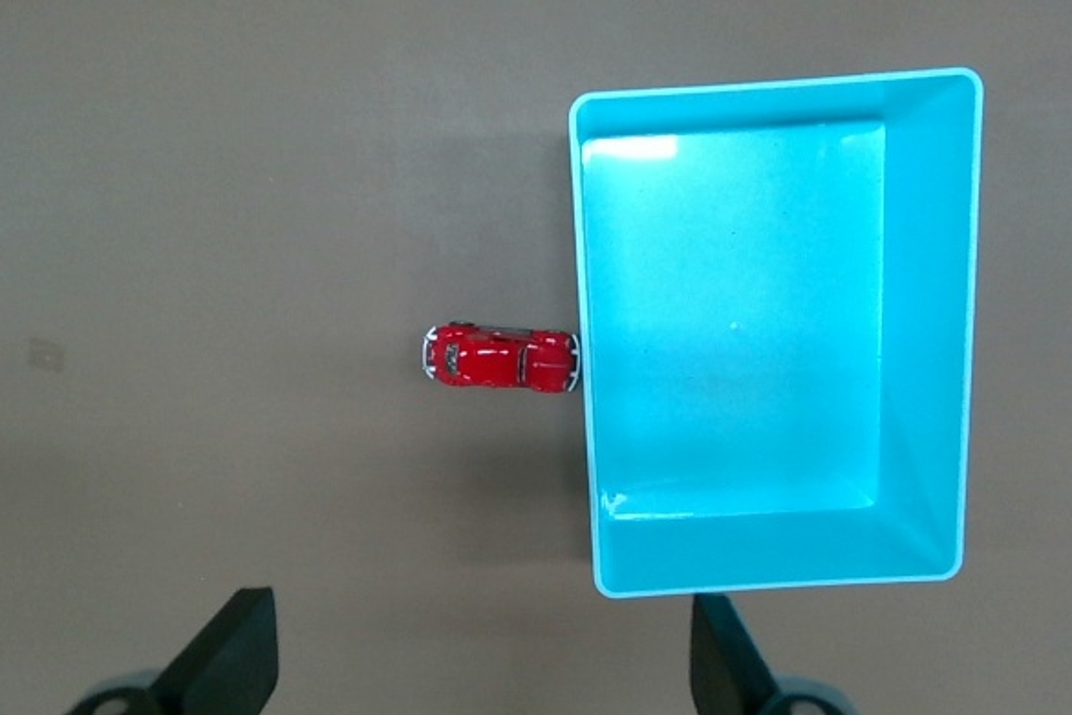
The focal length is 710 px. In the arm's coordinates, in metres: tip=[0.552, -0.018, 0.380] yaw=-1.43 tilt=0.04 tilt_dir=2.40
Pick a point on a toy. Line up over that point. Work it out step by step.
Toy: at (498, 357)
Where the gripper would land: (532, 368)
Offset right in the picture ≈ -0.023 m
Offset up in the picture ≈ 0.009 m
Picture right, in the arm's axes = (cos(yaw), sin(yaw)) = (cos(-1.43), sin(-1.43)) = (0.140, -0.990)
Picture up, in the arm's axes = (-sin(yaw), cos(yaw)) = (0.990, 0.140)
Move = offset right × picture right + offset up × picture up = -0.023 × (0.140, -0.990) + 0.009 × (0.990, 0.140) = (0.006, 0.024) m
Target = tip + move = (0.552, -0.018) + (0.006, 0.024) = (0.558, 0.006) m
Length of the move = √(0.006² + 0.024²) = 0.025 m
Lined up before moving (within 0.02 m)? 0.025 ≥ 0.02, so no
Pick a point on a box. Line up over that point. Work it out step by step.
Box: at (926, 333)
Where the gripper would land: (532, 368)
Offset right in the picture ≈ 0.266 m
Offset up in the picture ≈ 0.025 m
Picture right, in the arm's axes = (cos(yaw), sin(yaw)) = (cos(-1.43), sin(-1.43)) = (0.140, -0.990)
Picture up, in the arm's axes = (-sin(yaw), cos(yaw)) = (0.990, 0.140)
Move = offset right × picture right + offset up × picture up = 0.266 × (0.140, -0.990) + 0.025 × (0.990, 0.140) = (0.062, -0.260) m
Target = tip + move = (0.552, -0.018) + (0.062, -0.260) = (0.614, -0.278) m
Length of the move = √(0.062² + (-0.260)²) = 0.267 m
Lined up before moving (within 0.02 m)? 0.267 ≥ 0.02, so no
